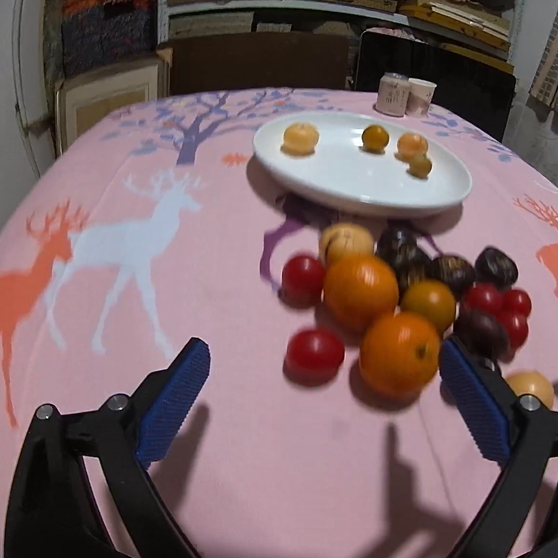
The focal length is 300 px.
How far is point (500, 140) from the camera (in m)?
1.506
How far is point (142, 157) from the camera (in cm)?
32.5
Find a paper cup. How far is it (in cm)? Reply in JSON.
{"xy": [422, 90], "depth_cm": 54.2}
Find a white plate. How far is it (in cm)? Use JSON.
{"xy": [342, 177], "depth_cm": 32.1}
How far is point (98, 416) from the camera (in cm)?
5.5
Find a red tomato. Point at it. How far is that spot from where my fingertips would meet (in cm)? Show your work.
Where the fingertips would meet: pixel (323, 338), depth ≈ 13.1 cm
Red tomato: pixel (302, 272), depth ≈ 18.6 cm
Ahead = object depth - fingertip depth = 18.6 - 13.1 = 5.5 cm
Right of the fingertips ≈ -1.3 cm
Down from the fingertips ≈ -2.7 cm
Straight-line distance = √(ahead² + right² + down²) = √(5.5² + (-1.3)² + (-2.7)²) = 6.3 cm
